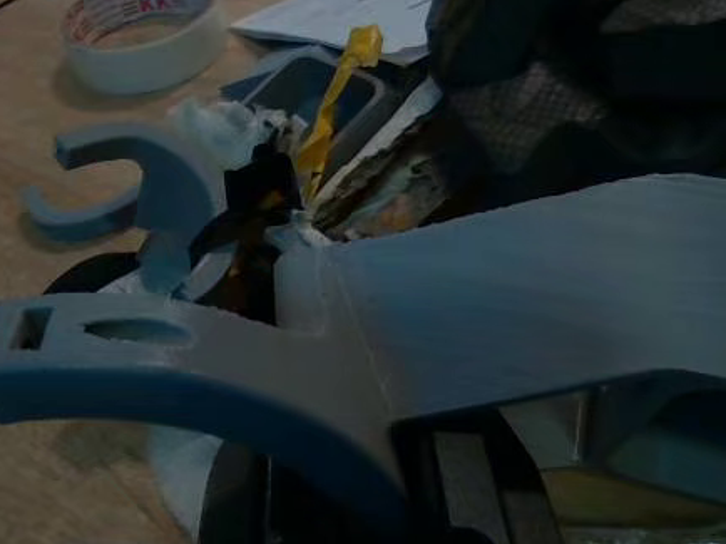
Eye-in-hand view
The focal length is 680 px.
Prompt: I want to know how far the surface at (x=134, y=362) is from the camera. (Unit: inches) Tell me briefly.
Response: The camera is separated from the surface at (x=134, y=362) by 2.4 in.

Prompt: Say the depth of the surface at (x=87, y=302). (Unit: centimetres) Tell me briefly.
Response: In camera coordinates, the surface at (x=87, y=302) has a depth of 6.5 cm.

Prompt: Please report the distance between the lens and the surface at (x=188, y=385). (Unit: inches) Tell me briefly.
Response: Looking through the camera, the surface at (x=188, y=385) is about 2.4 in away.

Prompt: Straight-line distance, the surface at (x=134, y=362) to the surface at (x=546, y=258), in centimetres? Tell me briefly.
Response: As the crow flies, the surface at (x=134, y=362) to the surface at (x=546, y=258) is 4.5 cm.

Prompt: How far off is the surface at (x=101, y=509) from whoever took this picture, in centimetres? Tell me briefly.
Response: The camera is separated from the surface at (x=101, y=509) by 17.3 cm.

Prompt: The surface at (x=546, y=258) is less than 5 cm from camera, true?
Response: No.

